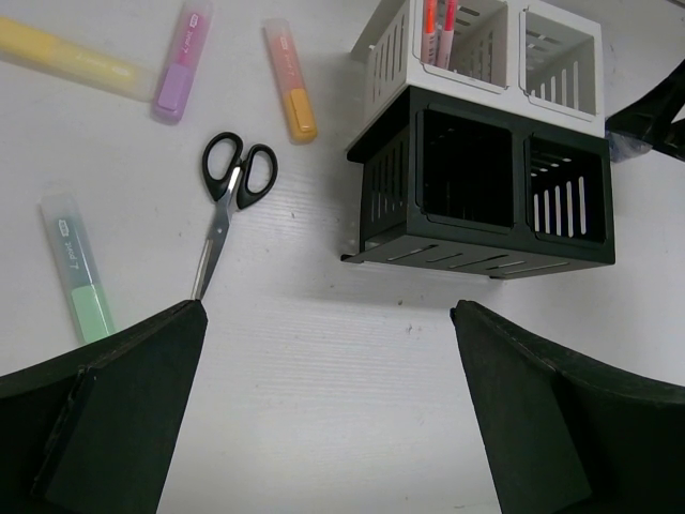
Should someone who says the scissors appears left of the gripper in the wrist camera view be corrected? no
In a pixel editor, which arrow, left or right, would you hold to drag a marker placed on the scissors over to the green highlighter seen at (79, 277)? left
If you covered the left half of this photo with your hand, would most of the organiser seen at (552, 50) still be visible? yes
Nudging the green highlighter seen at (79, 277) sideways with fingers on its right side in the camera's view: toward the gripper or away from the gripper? away from the gripper
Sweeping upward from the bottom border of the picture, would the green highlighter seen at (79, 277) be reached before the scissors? yes
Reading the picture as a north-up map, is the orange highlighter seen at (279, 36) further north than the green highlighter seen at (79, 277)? yes
